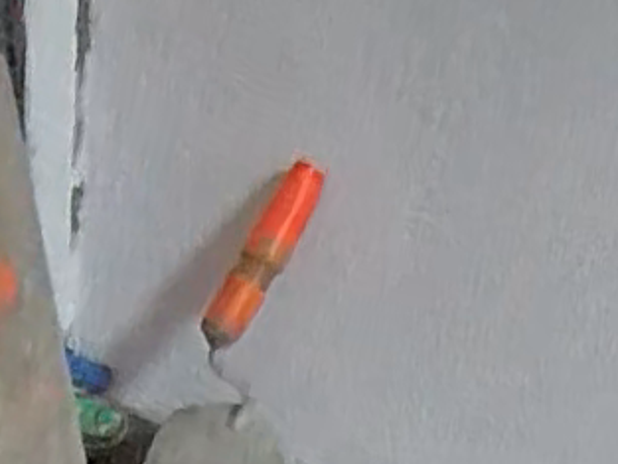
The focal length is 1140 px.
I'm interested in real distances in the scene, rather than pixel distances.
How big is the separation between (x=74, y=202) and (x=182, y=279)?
11.1 cm

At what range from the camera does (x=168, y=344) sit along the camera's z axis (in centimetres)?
90.3

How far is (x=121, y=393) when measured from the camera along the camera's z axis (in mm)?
917

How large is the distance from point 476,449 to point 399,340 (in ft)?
0.322

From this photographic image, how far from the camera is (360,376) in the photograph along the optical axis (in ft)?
2.842

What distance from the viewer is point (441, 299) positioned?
81.7 cm

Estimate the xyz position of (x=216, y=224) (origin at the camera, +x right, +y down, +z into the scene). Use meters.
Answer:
(-0.070, -0.006, 0.863)

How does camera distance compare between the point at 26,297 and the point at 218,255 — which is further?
the point at 218,255

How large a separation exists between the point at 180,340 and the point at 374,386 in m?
0.158

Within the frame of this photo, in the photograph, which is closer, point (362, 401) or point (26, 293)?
point (26, 293)

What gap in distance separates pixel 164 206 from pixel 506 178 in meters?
0.276

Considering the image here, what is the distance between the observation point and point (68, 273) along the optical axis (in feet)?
3.073

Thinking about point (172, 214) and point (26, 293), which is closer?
point (26, 293)

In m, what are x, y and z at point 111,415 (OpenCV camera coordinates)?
(-0.143, 0.133, 0.820)

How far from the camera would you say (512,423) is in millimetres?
815

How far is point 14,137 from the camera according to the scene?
78.1cm

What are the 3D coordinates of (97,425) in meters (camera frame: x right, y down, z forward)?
(-0.151, 0.138, 0.810)

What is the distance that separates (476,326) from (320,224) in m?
0.136

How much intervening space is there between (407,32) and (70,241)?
374 millimetres

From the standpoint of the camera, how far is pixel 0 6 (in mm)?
796

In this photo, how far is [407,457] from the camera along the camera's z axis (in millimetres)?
856
